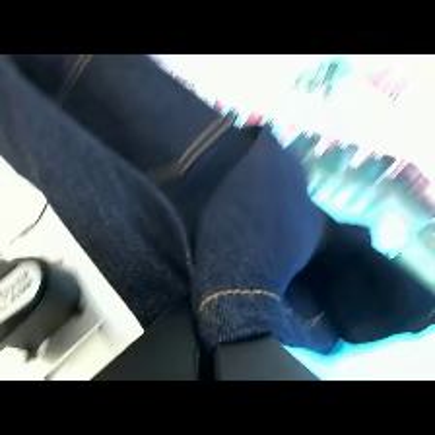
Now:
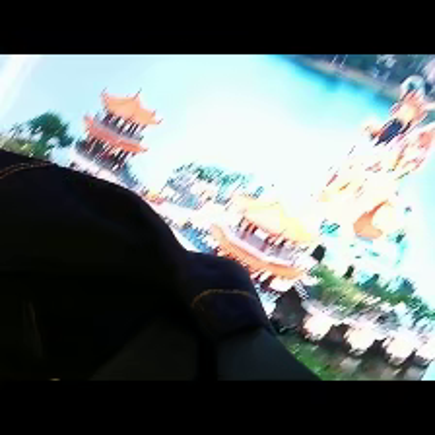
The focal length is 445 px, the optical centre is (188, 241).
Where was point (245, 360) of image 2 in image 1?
on the gripper
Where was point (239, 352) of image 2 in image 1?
on the gripper
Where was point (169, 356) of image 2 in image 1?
on the gripper
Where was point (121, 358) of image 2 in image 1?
on the gripper
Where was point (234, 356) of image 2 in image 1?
on the gripper
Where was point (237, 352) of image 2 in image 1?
on the gripper
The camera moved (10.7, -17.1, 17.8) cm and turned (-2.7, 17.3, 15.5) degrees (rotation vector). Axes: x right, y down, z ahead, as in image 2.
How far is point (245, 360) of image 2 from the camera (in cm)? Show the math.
Same point in image 1: it moves with the camera, so can't triangulate
Depth by eye ≈ 10.8 cm
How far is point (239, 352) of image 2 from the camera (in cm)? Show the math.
Same point in image 1: it moves with the camera, so can't triangulate
Depth by eye ≈ 11.3 cm
